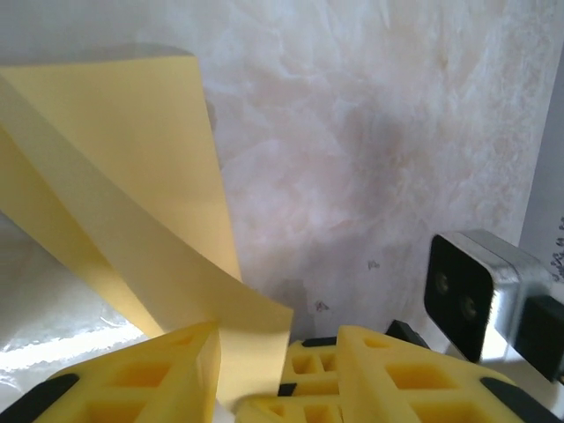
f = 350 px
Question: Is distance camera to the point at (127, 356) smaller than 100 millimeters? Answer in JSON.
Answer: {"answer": true}

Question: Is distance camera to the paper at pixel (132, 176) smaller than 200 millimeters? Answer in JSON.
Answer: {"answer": true}

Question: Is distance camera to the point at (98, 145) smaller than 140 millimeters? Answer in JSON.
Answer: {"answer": true}

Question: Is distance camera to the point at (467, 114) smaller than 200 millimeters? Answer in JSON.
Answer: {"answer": false}

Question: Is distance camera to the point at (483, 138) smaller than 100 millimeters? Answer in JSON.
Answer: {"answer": false}

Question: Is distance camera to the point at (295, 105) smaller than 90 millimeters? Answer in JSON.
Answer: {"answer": false}

